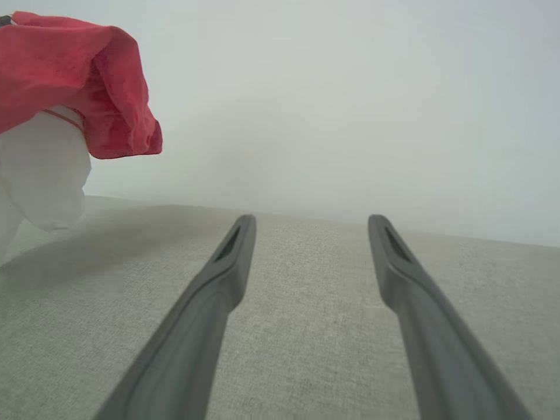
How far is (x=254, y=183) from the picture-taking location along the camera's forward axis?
622 mm

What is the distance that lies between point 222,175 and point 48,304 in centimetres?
41.6

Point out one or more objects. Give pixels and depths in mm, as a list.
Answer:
- pale wall (403, 87): 442 mm

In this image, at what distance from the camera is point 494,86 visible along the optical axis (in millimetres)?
395

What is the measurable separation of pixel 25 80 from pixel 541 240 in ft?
2.371

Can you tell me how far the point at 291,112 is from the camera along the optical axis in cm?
52.6

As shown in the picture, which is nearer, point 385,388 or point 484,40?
point 385,388

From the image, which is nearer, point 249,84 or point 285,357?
point 285,357

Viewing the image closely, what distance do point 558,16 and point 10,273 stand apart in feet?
2.460

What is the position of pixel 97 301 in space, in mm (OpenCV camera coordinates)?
(-162, 82, 265)

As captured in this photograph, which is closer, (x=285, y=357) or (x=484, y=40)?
(x=285, y=357)

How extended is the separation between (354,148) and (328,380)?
413 mm

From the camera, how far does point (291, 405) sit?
173 millimetres

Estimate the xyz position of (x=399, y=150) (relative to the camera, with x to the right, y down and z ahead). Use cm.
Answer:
(21.2, -10.7, 48.6)

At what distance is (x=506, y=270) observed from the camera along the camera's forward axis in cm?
26.9

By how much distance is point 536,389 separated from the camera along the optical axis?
0.162 meters

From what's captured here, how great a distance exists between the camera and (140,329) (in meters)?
0.234

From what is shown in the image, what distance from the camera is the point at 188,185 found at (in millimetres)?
690
